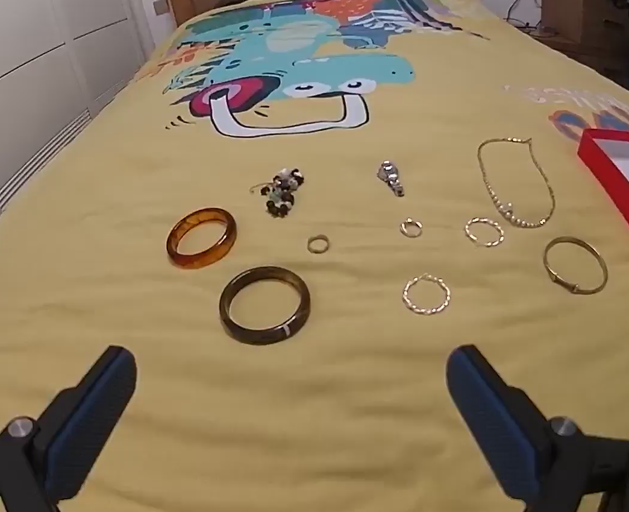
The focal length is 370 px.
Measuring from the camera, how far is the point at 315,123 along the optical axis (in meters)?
0.510

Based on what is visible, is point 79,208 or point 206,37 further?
point 206,37

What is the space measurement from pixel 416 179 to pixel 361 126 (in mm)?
140

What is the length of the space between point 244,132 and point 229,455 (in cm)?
44.6

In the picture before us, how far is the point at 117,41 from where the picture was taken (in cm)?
140.1

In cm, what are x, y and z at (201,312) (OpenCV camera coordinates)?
(-9.6, 4.9, 30.2)

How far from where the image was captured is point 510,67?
26.31 inches

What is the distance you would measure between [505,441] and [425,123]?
470mm

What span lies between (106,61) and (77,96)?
1.061ft

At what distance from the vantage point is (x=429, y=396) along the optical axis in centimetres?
22.7

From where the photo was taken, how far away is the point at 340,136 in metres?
0.472

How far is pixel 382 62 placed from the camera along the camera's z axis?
0.716 m

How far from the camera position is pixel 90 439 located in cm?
7.3

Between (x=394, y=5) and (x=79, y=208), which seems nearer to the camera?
(x=79, y=208)

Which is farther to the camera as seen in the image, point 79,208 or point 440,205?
point 79,208

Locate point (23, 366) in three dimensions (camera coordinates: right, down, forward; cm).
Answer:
(-28.7, 11.5, 27.3)

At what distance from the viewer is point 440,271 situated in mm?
300
